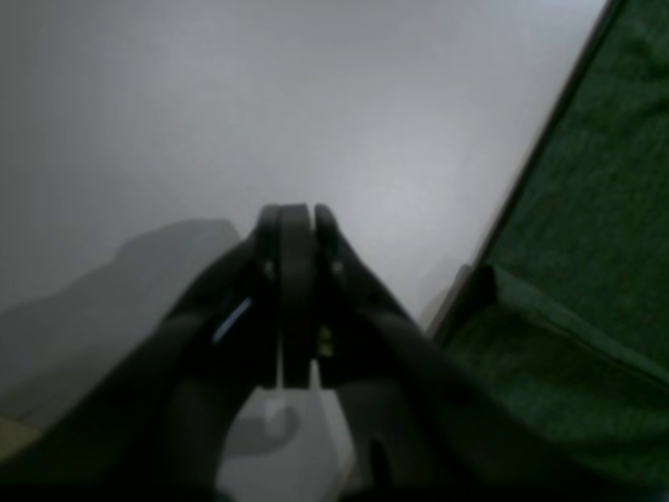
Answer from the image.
* **lens-to-spot at (629,273) distance:** 7.0 inches
* **farther of the spot at (15,159) and the spot at (461,43):** The spot at (461,43)
* **farther item, the spot at (536,375) vs the spot at (230,31):** The spot at (536,375)
